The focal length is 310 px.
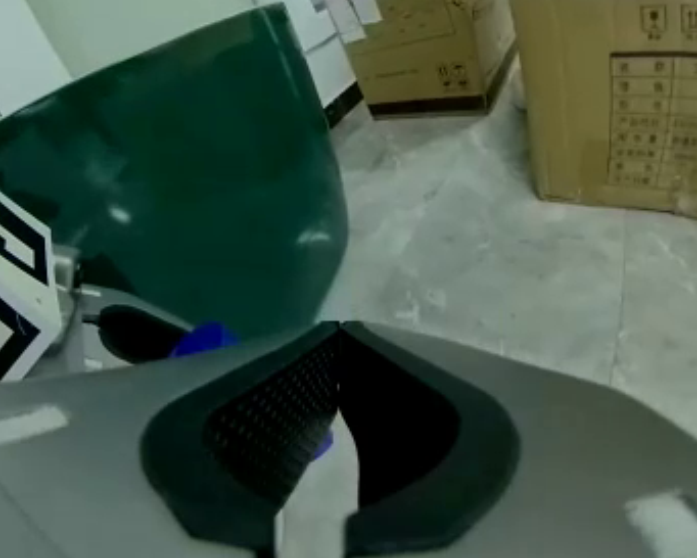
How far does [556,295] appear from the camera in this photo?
0.441m

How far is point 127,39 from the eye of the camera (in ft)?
2.060

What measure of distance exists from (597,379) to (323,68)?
1.217 metres

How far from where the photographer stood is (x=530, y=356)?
0.419m

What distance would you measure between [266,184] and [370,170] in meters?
0.506

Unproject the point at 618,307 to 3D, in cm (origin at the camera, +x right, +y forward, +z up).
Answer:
(38.8, 38.4, -6.9)

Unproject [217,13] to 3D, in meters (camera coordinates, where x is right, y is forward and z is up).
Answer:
(-0.487, 0.771, 0.911)

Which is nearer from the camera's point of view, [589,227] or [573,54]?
[573,54]

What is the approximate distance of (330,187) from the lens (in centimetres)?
54.8

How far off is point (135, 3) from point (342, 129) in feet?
2.842

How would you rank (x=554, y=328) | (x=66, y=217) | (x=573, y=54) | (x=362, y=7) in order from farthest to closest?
(x=362, y=7) > (x=554, y=328) > (x=573, y=54) > (x=66, y=217)

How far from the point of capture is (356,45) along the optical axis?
77.3 centimetres

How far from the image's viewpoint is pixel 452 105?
79.2cm

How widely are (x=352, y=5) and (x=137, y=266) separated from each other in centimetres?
87.1

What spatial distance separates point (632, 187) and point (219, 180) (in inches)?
24.72

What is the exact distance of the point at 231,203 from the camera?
0.361 m

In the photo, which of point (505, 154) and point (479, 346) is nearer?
point (479, 346)

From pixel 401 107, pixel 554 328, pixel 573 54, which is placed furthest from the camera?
pixel 401 107

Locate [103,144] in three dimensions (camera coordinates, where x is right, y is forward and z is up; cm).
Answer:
(-21.7, 20.8, 10.2)

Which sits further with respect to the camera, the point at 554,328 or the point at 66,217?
the point at 554,328

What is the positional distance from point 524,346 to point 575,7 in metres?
0.461

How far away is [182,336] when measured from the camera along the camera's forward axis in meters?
0.218

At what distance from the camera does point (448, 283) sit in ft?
1.780
